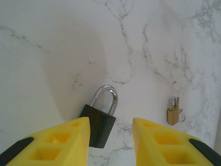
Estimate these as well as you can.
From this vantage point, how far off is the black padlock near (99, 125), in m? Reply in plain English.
Along the camera's viewing axis, the black padlock near (99, 125) is 0.106 metres out.

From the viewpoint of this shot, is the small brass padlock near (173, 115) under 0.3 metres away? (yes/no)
Yes

